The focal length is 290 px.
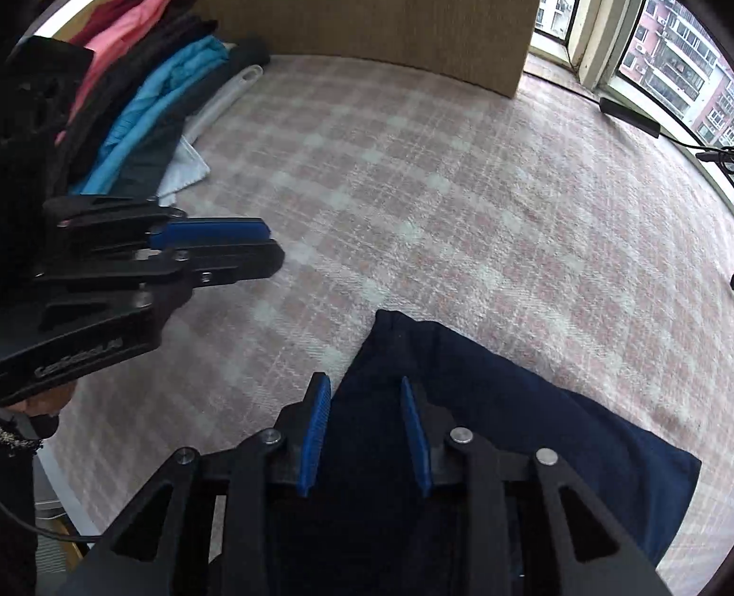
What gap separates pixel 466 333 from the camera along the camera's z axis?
0.148m

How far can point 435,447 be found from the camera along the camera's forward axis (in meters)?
0.078

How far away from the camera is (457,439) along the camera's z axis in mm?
76

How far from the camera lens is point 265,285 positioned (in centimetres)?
17.1
